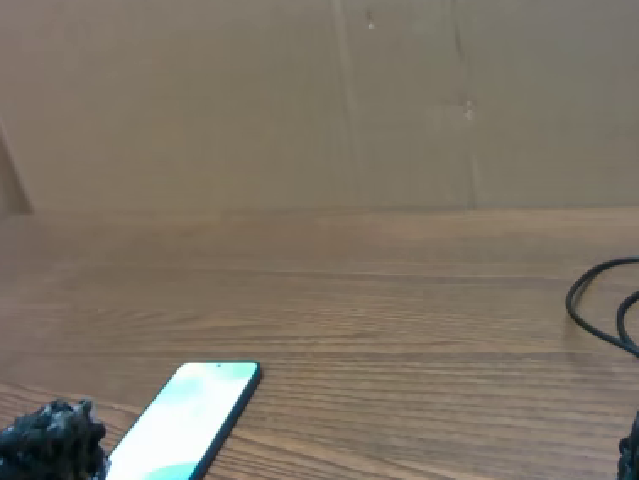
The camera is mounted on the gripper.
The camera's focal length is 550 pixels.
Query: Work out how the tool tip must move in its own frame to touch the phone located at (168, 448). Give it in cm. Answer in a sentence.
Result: 13.3 cm to the left, 21.4 cm down and 20.0 cm forward to get there.
